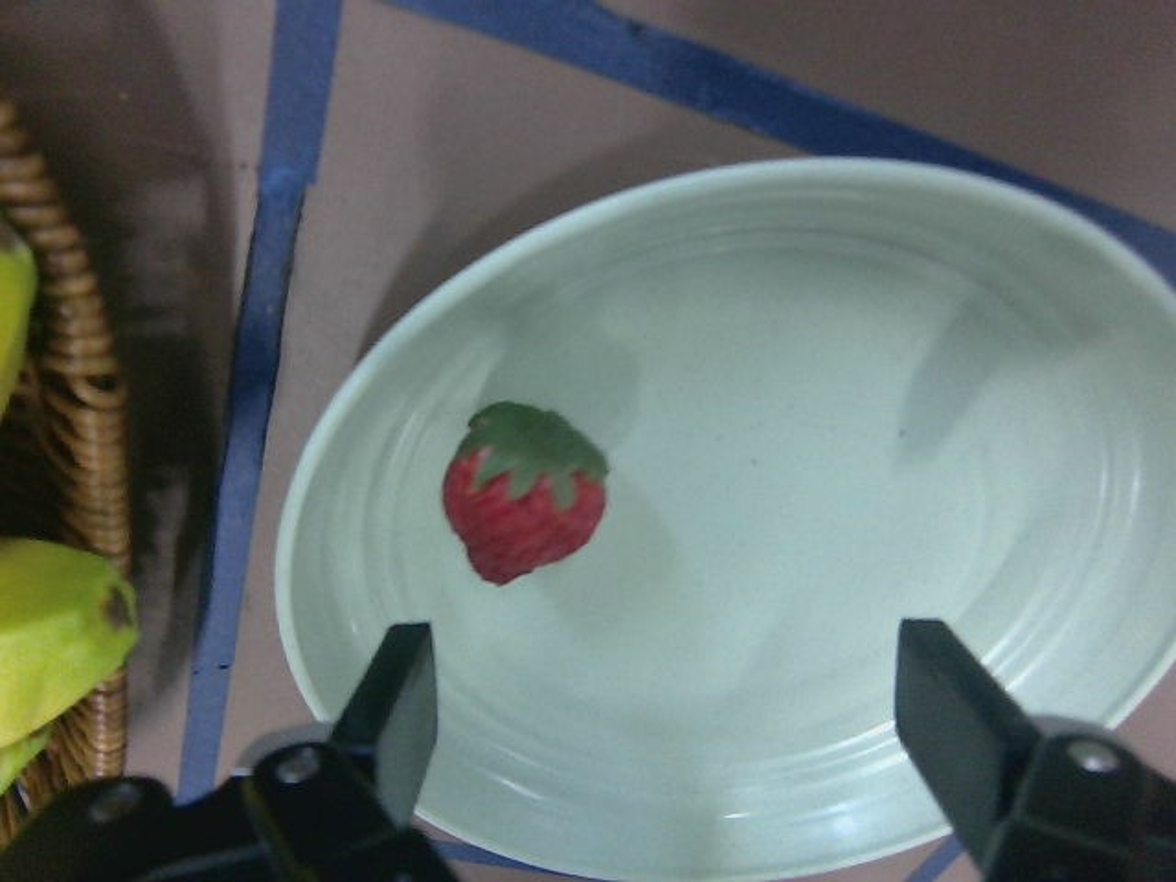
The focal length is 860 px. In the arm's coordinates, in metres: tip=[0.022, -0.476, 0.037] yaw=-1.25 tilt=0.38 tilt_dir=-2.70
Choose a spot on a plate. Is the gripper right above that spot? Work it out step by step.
Plate: at (827, 460)
Going straight down, the gripper lands at: (649, 525)
Error right in the picture ~ 0.038 m
Error up in the picture ~ 0.016 m
Picture right, in the arm's axes = (cos(yaw), sin(yaw)) = (cos(-1.25), sin(-1.25)) = (0.315, -0.949)
Picture up, in the arm's axes = (-sin(yaw), cos(yaw)) = (0.949, 0.315)
Move = error right * picture right + error up * picture up = 0.038 * (0.315, -0.949) + 0.016 * (0.949, 0.315) = (0.027, -0.031) m
New position = tip + move = (0.022, -0.476) + (0.027, -0.031) = (0.049, -0.507) m
Length of the move = sqrt(0.027**2 + (-0.031)**2) = 0.041 m
Lined up (within 0.02 m)? 0.041 >= 0.02, so no
